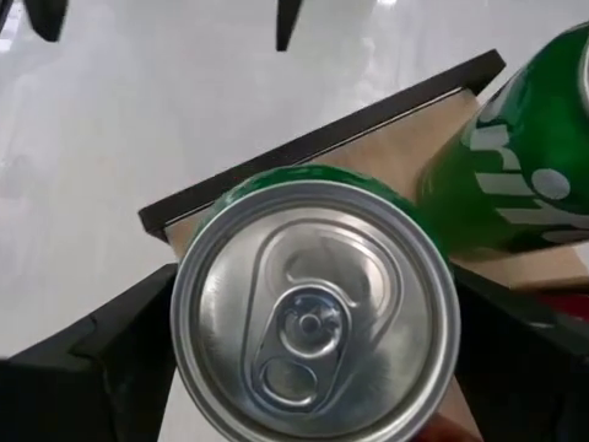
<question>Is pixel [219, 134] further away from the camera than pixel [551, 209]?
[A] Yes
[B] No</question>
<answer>A</answer>
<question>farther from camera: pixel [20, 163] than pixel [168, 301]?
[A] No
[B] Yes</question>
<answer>B</answer>
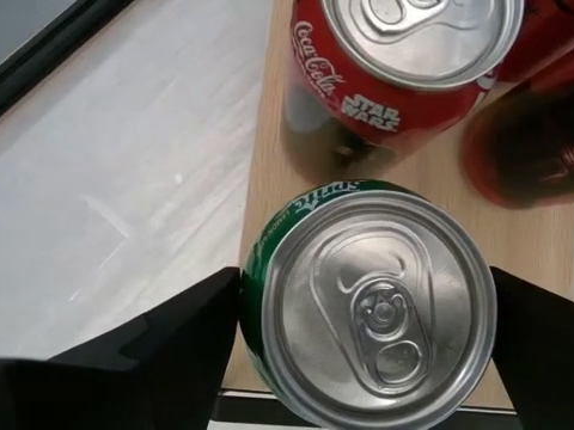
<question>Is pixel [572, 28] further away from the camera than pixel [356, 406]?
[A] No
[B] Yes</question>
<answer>B</answer>
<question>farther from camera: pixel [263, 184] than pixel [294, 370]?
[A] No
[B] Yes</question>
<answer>B</answer>
